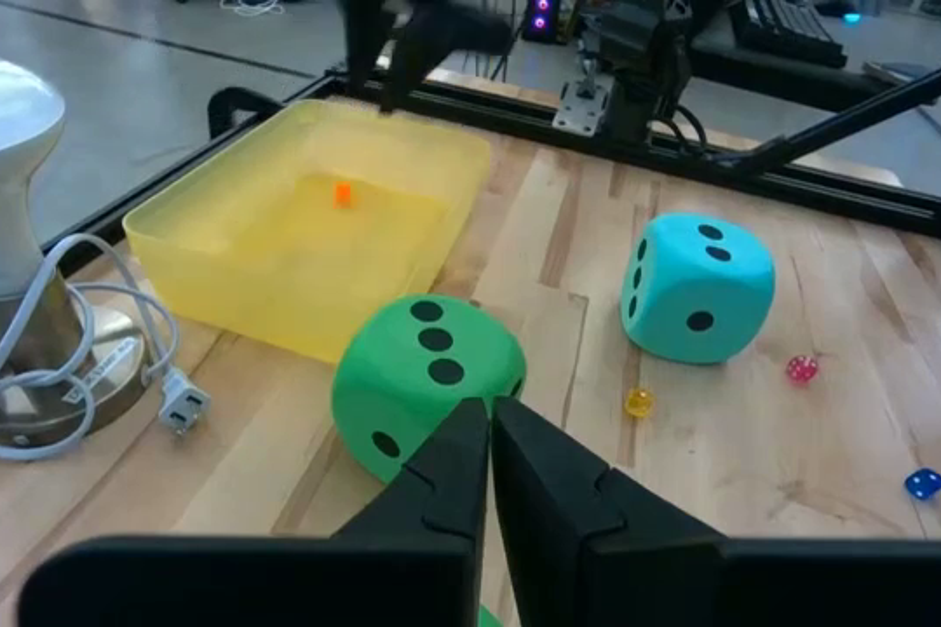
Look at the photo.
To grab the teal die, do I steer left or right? Right.
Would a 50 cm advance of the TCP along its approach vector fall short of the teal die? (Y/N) N.
